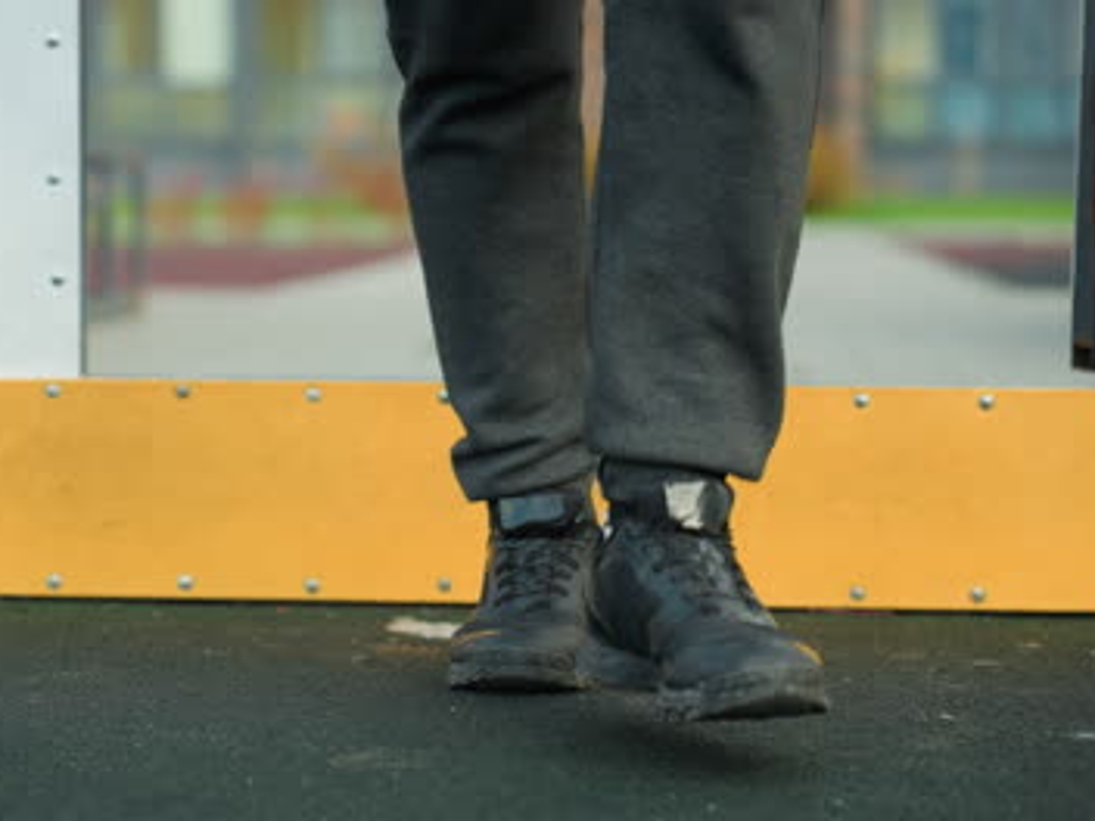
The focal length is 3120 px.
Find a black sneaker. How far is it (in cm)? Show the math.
Location: (698, 611)
Endpoints: (620, 502), (773, 716)
Size in pixels = sqrt((773 - 620)^2 + (716 - 502)^2) = 263 px
Real size: about 19.9 cm
Depth = focal length * real size / size in pixels = 3120 * 19.9 / 263 = 236.1 cm
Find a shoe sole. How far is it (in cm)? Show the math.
Location: (748, 698)
Endpoints: (661, 704), (825, 691)
Size in pixels = sqrt((825 - 661)^2 + (704 - 691)^2) = 165 px
Real size: about 11.8 cm
Depth = focal length * real size / size in pixels = 3120 * 11.8 / 165 = 223.1 cm
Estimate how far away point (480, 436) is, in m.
2.584
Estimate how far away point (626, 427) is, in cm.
234.9
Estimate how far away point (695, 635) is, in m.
2.300
